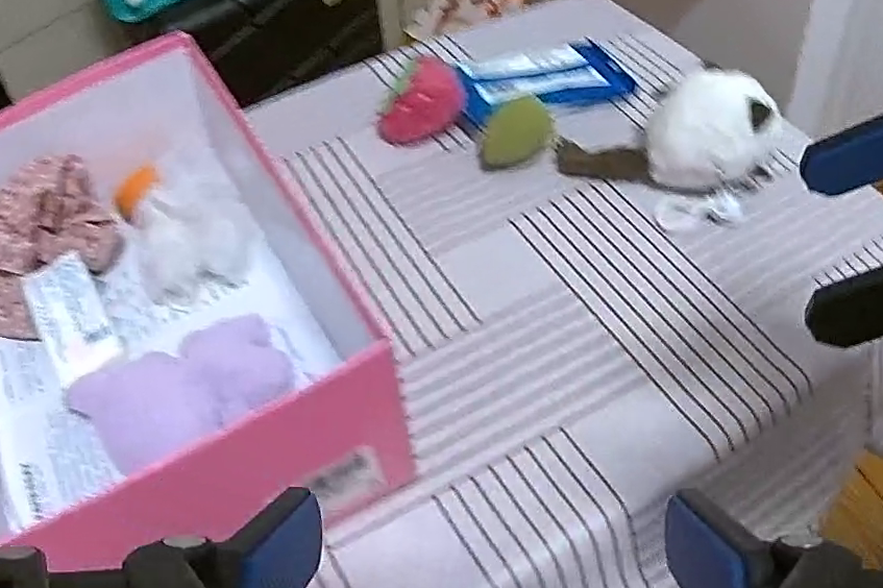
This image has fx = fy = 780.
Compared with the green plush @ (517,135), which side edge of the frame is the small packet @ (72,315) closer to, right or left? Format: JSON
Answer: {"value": "left"}
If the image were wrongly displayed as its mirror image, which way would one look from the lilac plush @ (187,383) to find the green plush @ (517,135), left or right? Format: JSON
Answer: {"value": "left"}
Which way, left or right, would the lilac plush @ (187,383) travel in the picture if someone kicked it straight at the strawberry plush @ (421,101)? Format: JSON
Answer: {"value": "right"}
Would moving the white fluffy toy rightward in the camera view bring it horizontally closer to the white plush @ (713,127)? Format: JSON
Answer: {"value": "yes"}
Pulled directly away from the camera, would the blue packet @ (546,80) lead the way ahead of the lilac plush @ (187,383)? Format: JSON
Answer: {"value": "yes"}
